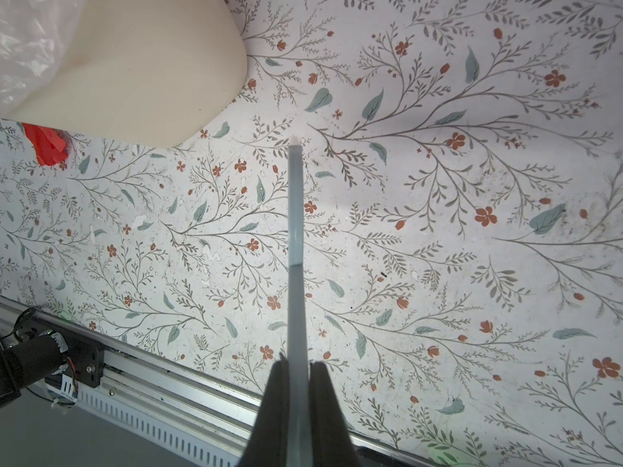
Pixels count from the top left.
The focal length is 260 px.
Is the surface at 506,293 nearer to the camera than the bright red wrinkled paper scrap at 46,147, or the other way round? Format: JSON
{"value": "surface at 506,293"}
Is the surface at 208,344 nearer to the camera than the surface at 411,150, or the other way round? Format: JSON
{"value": "surface at 411,150"}
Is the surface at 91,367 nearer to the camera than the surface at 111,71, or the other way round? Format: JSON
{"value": "surface at 111,71"}
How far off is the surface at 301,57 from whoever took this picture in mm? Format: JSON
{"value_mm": 303}
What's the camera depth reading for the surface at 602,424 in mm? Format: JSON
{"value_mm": 259}
